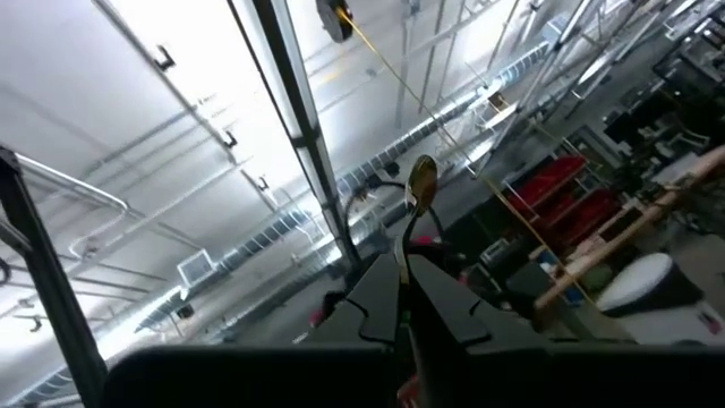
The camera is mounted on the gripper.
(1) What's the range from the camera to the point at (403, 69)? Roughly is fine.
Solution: 366 cm
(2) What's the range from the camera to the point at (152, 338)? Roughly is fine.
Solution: 414 cm
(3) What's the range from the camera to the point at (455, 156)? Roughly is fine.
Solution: 502 cm
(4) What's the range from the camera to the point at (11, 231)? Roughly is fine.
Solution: 62 cm
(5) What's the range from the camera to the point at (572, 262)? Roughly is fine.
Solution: 230 cm
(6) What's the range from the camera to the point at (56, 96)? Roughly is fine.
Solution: 200 cm
